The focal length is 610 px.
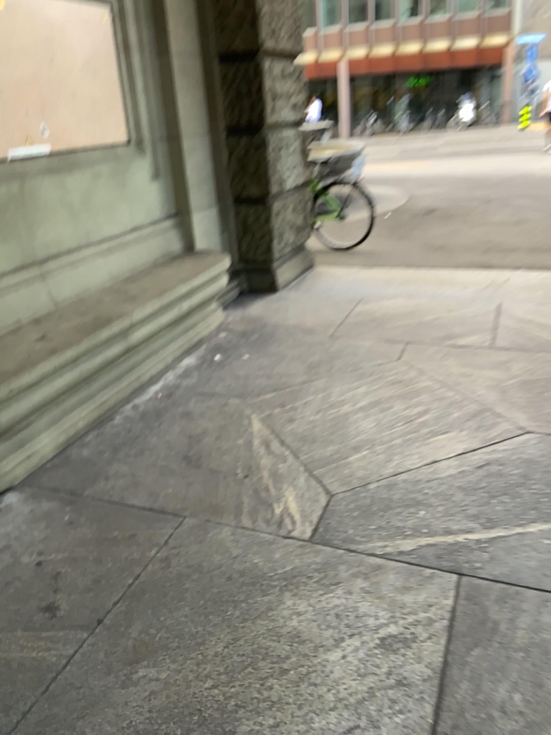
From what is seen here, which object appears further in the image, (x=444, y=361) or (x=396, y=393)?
(x=444, y=361)

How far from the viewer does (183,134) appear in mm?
4223

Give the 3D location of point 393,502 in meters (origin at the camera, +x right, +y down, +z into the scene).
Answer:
(0.44, 0.53, 2.29)

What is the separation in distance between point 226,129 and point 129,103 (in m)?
1.05

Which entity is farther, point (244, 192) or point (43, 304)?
point (244, 192)

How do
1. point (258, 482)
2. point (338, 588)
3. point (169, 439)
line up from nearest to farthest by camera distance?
1. point (338, 588)
2. point (258, 482)
3. point (169, 439)

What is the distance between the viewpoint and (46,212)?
10.2ft

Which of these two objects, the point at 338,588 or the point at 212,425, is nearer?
the point at 338,588

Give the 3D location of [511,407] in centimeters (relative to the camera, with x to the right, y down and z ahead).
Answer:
(111, 23, 288)

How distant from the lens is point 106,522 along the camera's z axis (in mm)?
2279

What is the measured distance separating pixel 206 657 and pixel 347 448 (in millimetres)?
1172

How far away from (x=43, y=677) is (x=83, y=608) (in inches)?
9.5

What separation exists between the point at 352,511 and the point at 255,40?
3.59 meters

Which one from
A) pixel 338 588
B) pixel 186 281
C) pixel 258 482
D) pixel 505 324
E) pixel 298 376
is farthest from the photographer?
pixel 505 324

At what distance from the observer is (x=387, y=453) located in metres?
2.60

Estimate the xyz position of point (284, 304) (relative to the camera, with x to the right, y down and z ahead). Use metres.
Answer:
(0.07, -0.41, 4.55)

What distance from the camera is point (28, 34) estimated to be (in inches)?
116

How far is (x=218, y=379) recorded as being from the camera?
11.1ft

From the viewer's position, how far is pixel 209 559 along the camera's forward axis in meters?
2.06

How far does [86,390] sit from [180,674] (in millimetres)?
1598

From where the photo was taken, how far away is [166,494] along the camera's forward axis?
2.42m

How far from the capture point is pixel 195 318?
383cm

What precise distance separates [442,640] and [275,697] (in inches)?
19.2
